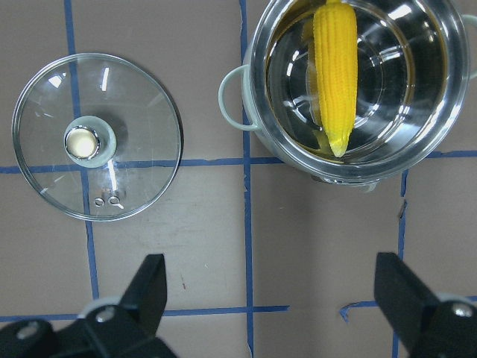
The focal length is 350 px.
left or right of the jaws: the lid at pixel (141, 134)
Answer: left
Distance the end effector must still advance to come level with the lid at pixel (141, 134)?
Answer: 355 mm
